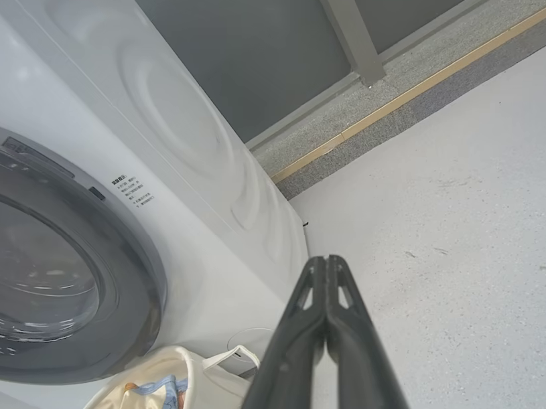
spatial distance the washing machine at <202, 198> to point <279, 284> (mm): 208
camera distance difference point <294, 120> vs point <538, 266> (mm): 818
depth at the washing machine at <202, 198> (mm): 539
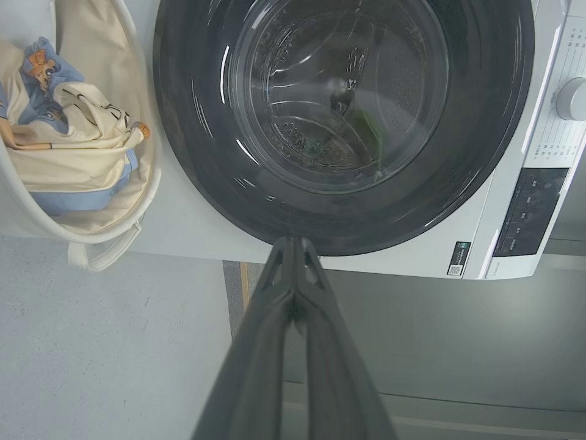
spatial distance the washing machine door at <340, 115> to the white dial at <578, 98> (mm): 325
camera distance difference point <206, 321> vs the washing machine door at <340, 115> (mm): 802
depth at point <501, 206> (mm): 458
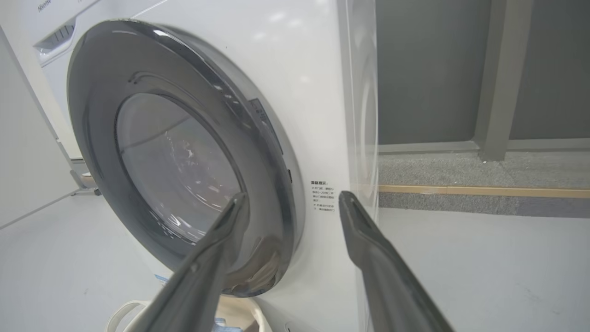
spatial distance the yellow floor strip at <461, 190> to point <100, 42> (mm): 1083
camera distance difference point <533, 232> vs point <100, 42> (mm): 431
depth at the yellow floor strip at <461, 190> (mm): 844
